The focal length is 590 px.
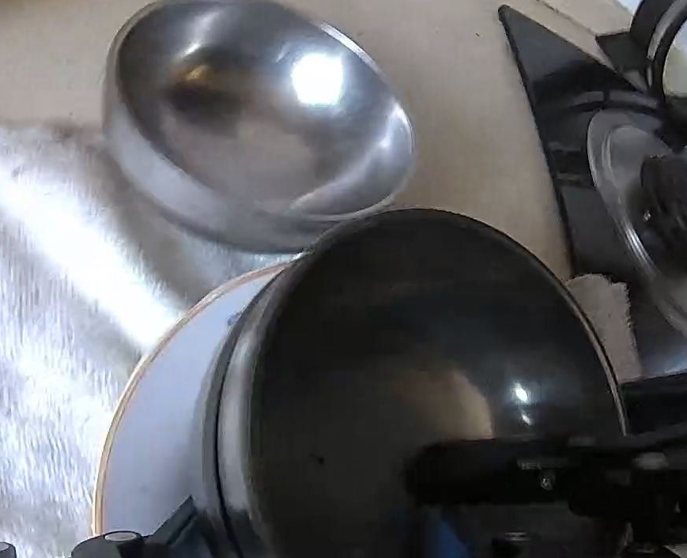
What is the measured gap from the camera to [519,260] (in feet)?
0.468

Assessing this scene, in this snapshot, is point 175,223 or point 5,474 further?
point 175,223

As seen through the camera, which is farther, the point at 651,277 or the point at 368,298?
the point at 651,277

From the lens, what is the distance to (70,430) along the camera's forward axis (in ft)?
0.507

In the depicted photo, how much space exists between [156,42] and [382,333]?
146 millimetres

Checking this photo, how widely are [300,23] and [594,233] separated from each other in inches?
8.26

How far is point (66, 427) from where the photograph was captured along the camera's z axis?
0.508 ft

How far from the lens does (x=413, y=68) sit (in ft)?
1.053

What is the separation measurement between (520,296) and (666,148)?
1.231 feet

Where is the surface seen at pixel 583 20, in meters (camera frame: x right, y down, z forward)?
(0.225, -0.252, 0.490)

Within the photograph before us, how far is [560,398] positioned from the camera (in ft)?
0.491

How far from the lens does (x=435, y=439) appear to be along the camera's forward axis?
14.9 centimetres

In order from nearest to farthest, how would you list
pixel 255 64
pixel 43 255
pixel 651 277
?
1. pixel 43 255
2. pixel 255 64
3. pixel 651 277

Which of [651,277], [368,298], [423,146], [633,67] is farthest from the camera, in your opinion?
[633,67]

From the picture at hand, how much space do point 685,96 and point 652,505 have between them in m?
0.590

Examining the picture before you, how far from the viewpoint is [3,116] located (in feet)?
0.634

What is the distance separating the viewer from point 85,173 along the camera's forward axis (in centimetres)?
19.0

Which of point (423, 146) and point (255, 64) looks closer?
point (255, 64)

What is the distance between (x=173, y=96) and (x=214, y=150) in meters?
0.028

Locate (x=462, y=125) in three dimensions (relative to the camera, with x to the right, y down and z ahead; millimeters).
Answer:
(66, -87, 319)

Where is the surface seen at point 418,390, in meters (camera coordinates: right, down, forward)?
(0.019, 0.028, 0.148)

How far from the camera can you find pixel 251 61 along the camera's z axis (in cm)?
22.8

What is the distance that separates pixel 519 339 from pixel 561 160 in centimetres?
23.3
